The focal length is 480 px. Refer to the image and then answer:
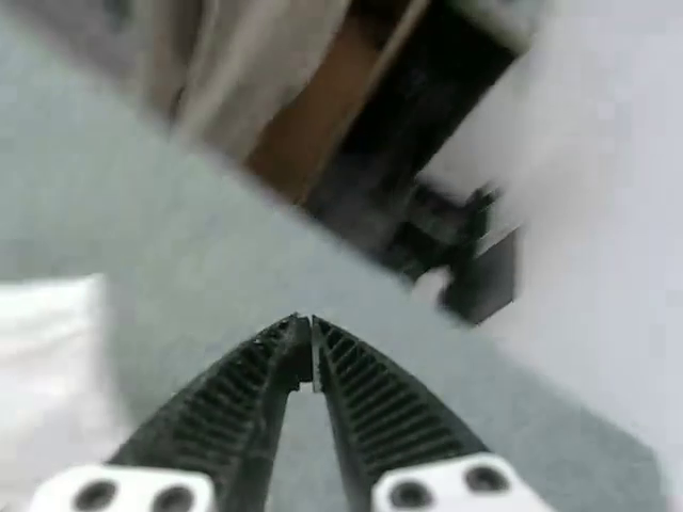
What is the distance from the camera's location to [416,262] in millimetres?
1519

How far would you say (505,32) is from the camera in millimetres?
1191

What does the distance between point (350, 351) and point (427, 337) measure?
0.42 m

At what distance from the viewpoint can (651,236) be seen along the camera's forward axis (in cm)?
84.8

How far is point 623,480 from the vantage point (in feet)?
1.72

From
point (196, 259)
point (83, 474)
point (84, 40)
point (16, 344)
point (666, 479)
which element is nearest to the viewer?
point (83, 474)

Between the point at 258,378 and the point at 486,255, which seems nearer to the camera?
the point at 258,378

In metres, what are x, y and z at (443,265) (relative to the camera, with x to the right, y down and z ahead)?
(0.327, 0.047, 1.465)

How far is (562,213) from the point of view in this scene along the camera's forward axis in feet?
3.65

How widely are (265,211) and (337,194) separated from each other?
1.11m

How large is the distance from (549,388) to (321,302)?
284 millimetres

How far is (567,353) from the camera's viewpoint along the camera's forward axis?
0.89 m

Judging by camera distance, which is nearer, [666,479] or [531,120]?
[666,479]

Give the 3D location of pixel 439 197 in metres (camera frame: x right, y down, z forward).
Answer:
(0.323, -0.160, 1.504)

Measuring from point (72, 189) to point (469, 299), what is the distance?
105.9cm

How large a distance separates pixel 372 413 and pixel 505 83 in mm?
1419

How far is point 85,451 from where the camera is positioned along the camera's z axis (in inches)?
13.26

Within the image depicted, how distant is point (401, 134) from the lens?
5.062 ft

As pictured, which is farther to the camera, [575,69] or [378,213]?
[378,213]

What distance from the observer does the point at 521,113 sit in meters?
1.32

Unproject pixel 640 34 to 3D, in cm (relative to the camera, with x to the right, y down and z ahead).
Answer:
(64.5, -45.4, 102.2)

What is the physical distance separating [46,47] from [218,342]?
0.37 m

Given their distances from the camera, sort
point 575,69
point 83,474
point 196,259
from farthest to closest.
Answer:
point 575,69
point 196,259
point 83,474
